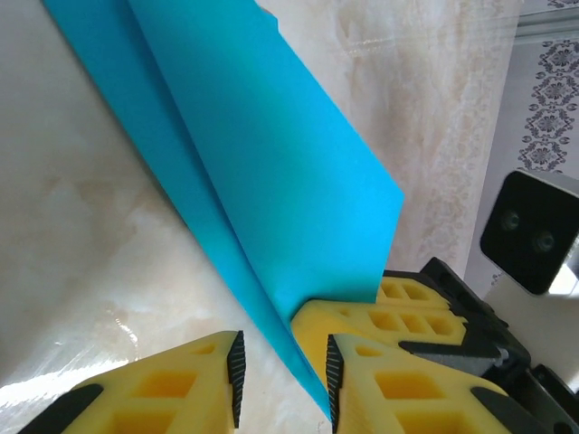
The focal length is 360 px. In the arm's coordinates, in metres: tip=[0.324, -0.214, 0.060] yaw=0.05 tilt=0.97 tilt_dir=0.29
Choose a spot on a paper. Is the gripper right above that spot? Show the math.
Paper: pixel (272, 163)
Where the gripper would land: (173, 300)
Offset right in the image ≈ 0.016 m
Offset up in the image ≈ 0.047 m
Image right, in the arm's axes = (cos(yaw), sin(yaw)) = (cos(0.05), sin(0.05)) = (0.999, 0.050)
Image up, in the arm's axes = (-sin(yaw), cos(yaw)) = (-0.050, 0.999)
Move = offset right × image right + offset up × image up = 0.016 × (0.999, 0.050) + 0.047 × (-0.050, 0.999) = (0.014, 0.048) m
Goal = tip + move = (0.324, -0.214) + (0.014, 0.048) = (0.338, -0.166) m
Length of the move = √(0.014² + 0.048²) = 0.050 m
Lined up (within 0.02 m)? 0.050 ≥ 0.02, so no
